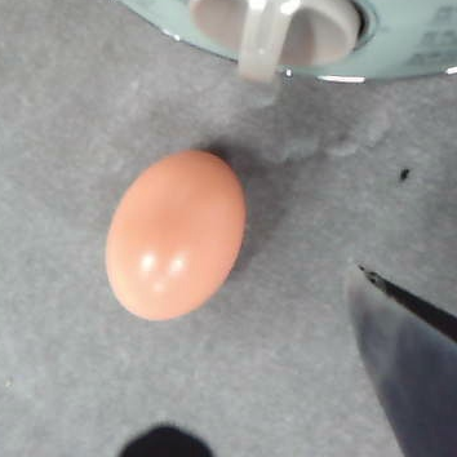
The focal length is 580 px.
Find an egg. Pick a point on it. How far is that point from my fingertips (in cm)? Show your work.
Where the fingertips would meet: at (158, 278), depth ≈ 13.4 cm
Egg: at (176, 236), depth ≈ 18.1 cm
Ahead = object depth − fingertip depth = 18.1 − 13.4 = 4.7 cm
Right of the fingertips ≈ 0.6 cm
Down from the fingertips ≈ -0.4 cm
Distance = √(ahead² + right² + down²) = √(4.7² + 0.6² + (-0.4)²) = 4.8 cm
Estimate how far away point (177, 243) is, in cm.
18.1
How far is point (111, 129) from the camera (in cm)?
22.7
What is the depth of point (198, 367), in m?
0.21
